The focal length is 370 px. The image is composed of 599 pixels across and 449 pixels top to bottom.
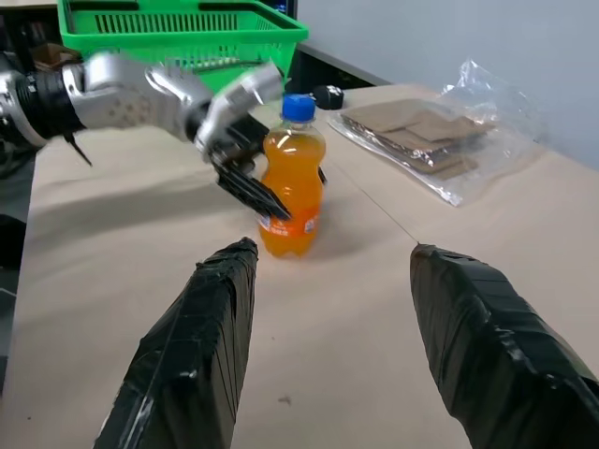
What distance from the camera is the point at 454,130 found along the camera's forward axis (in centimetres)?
55.5

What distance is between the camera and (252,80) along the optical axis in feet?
1.04

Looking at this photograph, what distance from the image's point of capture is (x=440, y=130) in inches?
21.67

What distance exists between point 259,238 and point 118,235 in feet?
0.48

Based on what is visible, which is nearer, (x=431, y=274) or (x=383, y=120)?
(x=431, y=274)

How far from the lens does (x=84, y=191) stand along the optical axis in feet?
1.44

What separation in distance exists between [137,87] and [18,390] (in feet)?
0.84

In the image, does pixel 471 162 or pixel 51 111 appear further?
pixel 471 162

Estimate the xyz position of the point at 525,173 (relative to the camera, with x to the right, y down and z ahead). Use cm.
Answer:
(33.3, -7.5, 53.4)

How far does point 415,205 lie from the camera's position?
453 millimetres

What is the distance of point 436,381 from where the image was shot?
80 millimetres

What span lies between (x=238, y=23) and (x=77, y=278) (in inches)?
29.14

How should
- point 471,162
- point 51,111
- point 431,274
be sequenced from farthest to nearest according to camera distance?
point 471,162, point 51,111, point 431,274

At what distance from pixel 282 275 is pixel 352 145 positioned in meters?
0.30

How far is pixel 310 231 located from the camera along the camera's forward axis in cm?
35.6

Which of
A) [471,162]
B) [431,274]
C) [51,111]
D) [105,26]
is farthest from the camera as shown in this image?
[105,26]

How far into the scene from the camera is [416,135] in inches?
21.15

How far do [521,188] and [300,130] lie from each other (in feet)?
1.19

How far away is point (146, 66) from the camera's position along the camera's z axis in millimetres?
348

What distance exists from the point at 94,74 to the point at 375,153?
377 millimetres

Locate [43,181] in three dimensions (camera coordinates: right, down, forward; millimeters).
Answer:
(-317, -54, 455)

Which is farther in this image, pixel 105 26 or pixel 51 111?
pixel 105 26

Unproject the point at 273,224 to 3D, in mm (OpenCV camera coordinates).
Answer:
(-21, -1, 335)
